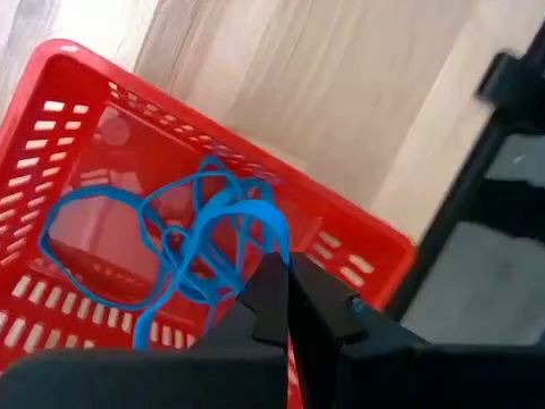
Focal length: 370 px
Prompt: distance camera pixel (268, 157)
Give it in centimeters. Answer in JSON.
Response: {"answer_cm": 12}

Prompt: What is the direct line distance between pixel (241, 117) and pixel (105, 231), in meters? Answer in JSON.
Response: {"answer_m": 0.08}

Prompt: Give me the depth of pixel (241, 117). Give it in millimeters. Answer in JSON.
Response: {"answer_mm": 173}

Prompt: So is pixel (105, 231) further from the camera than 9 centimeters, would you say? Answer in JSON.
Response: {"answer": true}

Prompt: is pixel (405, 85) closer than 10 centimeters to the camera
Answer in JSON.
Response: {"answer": false}

